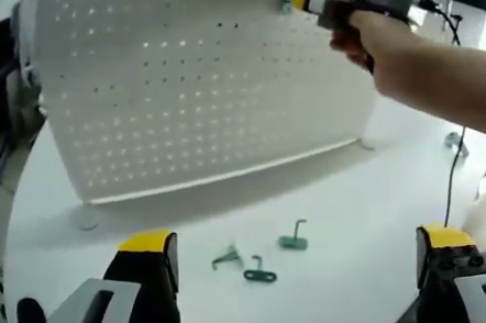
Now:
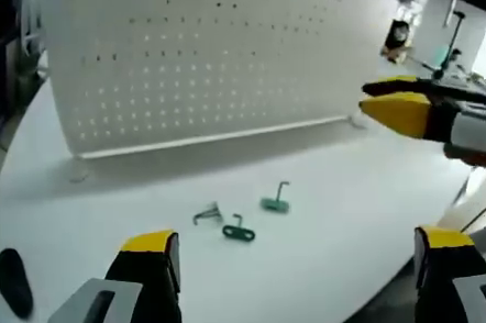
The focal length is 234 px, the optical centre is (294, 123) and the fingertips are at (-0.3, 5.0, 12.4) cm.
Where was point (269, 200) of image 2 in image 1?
[287, 238]
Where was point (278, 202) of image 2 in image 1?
[296, 240]
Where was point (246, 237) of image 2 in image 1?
[268, 279]
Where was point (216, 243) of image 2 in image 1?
[236, 287]
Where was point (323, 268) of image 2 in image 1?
[345, 303]
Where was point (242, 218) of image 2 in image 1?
[261, 260]
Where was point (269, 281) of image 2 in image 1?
[293, 321]
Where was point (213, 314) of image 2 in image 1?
out of view
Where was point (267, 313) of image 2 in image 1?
out of view
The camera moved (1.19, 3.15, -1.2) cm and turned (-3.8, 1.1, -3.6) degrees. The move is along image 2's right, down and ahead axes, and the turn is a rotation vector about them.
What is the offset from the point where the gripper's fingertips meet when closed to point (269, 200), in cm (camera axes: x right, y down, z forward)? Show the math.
Match in image 1: (287, 238)
Lens distortion: too large to triangulate
Depth ≈ 34.8 cm
Right of the camera ≈ -3.7 cm
Down from the camera ≈ 11.9 cm
From the fingertips = (right, down, depth) − fingertips = (-3.7, 11.9, 34.8) − (-0.3, 5.0, 12.4) = (-3.4, 6.9, 22.4) cm
Would closing now pinch that exact spot? no
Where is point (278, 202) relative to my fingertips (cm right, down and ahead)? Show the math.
Match in image 1: (296, 240)
Lens distortion: too large to triangulate
Depth ≈ 34.9 cm
Right of the camera ≈ -2.4 cm
Down from the camera ≈ 12.3 cm
From the fingertips = (right, down, depth) − fingertips = (-2.4, 12.3, 34.9) − (-0.3, 5.0, 12.4) = (-2.1, 7.3, 22.5) cm
Would closing now pinch that exact spot? no
